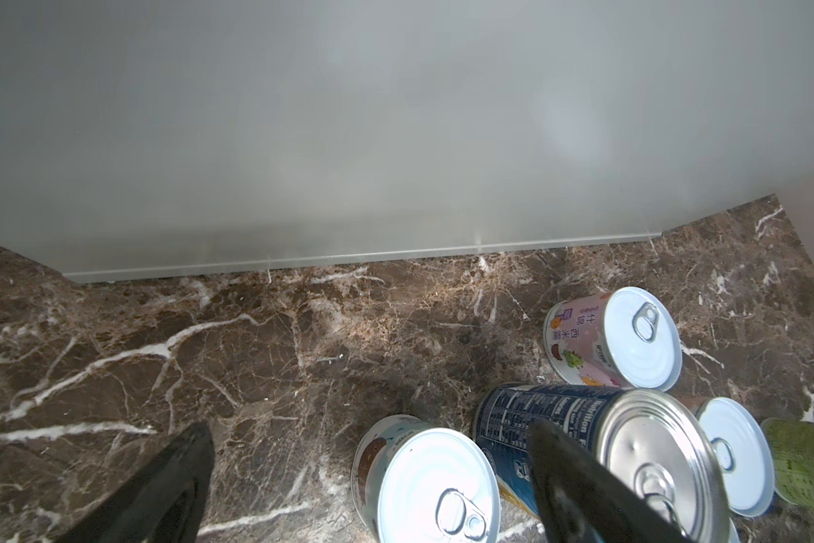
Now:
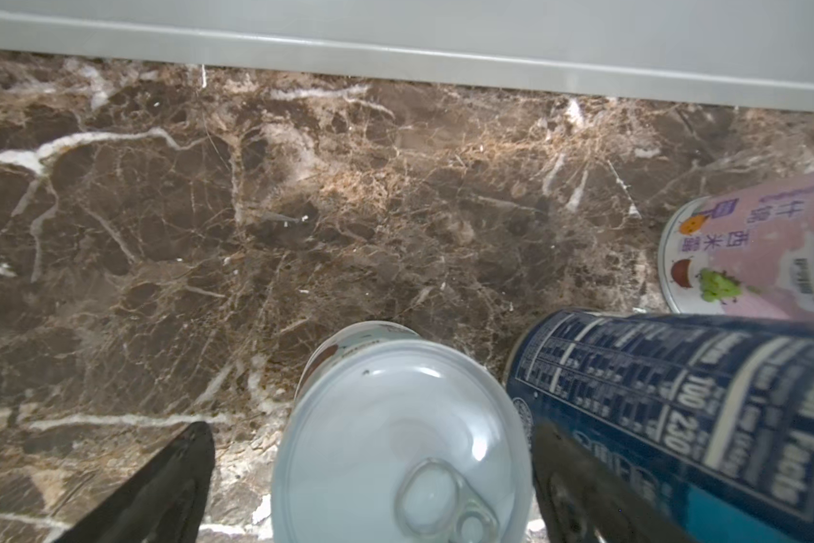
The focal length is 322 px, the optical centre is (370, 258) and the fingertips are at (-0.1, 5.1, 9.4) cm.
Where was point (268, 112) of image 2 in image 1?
[311, 292]
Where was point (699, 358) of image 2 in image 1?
[554, 411]
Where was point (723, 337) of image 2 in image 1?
[561, 401]
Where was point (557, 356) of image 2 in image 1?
[499, 418]
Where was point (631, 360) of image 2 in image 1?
[531, 416]
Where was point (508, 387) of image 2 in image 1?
[477, 442]
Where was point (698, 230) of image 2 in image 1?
[558, 327]
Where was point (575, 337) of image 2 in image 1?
[506, 405]
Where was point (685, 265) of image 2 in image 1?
[556, 347]
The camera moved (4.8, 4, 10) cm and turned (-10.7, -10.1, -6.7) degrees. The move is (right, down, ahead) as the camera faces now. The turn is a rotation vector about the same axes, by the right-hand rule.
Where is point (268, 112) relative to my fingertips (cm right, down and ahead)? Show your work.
In image 1: (311, 292)
Lens distortion: small, but non-square pixels can throw off triangulation
Estimated depth ~ 15.5 cm
Right of the camera ~ -4.9 cm
Down from the camera ~ -6.6 cm
From the fingertips = (right, down, depth) - fingertips = (-4.9, -6.6, 15.5) - (-0.1, 5.1, 9.4) = (-4.8, -11.7, 6.1) cm
Would the fingertips close on that exact spot? no
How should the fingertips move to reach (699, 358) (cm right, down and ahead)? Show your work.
In image 1: (554, 411)
Lens distortion: small
Without the rotation = (554, 411) rotated by (10.7, 10.1, 6.7) degrees = (602, 380)
Shift in x = 602 - 699 = -97 px
Pixels from centre = 602 - 370 = 232 px
Depth = (focal length * move right - pixels from centre * move ahead) / shift = (322 * 4.8 - 232 * 10) / (-97) = (1545.6 - 2320) / (-97) = -774.4 / (-97) = 8.0 cm
Right of the camera ~ 8.3 cm
Down from the camera ~ 2.3 cm
From the fingertips = (right, down, depth) - fingertips = (8.3, 2.3, 8.0) - (-0.1, 5.1, 9.4) = (8.4, -2.8, -1.4) cm
Would the fingertips close on that exact spot? no
